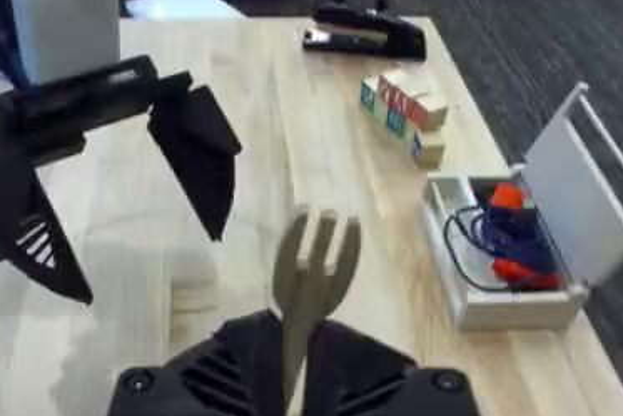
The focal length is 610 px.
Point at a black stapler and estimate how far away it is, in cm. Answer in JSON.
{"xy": [353, 30], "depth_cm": 90.3}
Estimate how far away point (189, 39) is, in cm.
91.9
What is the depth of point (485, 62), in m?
2.66
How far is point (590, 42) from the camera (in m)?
2.81
